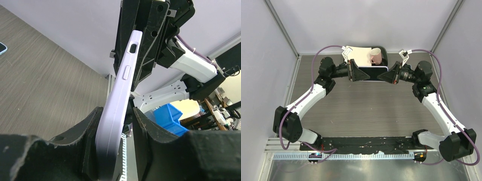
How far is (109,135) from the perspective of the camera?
2.98 inches

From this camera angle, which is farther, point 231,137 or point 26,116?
point 26,116

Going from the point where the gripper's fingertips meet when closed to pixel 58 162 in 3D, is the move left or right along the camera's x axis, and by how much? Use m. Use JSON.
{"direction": "left", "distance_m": 0.016}

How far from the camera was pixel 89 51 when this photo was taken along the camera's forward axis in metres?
0.749

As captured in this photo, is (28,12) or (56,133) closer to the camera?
(56,133)

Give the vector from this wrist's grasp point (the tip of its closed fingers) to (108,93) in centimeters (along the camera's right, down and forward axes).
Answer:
(-6.0, -0.6, 59.5)

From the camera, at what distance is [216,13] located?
24.38 inches

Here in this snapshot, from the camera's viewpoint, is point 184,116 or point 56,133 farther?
point 184,116

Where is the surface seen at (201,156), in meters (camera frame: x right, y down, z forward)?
(0.018, 0.015, 0.033)

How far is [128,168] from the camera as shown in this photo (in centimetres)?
56.7

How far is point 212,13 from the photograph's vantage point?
2.031ft

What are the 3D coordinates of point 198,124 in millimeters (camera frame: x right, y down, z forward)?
(1914, 804, 3630)

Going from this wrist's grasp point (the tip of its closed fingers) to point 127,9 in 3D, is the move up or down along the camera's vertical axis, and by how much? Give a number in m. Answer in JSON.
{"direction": "up", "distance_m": 0.126}

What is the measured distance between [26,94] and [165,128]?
73.3cm

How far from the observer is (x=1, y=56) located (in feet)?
1.487

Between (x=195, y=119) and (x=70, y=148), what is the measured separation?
3.722 metres

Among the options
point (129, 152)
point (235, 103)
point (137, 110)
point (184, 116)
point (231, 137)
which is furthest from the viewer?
point (235, 103)

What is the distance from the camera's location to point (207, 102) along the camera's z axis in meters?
2.865

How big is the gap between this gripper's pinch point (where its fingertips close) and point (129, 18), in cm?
12.4

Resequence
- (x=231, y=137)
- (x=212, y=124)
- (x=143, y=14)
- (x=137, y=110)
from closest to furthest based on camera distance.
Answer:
(x=231, y=137) → (x=137, y=110) → (x=143, y=14) → (x=212, y=124)

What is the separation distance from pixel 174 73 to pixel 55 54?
0.610 metres

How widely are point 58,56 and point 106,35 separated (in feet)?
0.797

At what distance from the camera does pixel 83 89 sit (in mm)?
635

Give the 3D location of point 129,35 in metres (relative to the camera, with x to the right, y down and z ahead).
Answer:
(0.012, -0.072, 0.193)

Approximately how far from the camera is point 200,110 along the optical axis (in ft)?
10.632

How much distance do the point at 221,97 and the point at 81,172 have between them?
6.258 metres
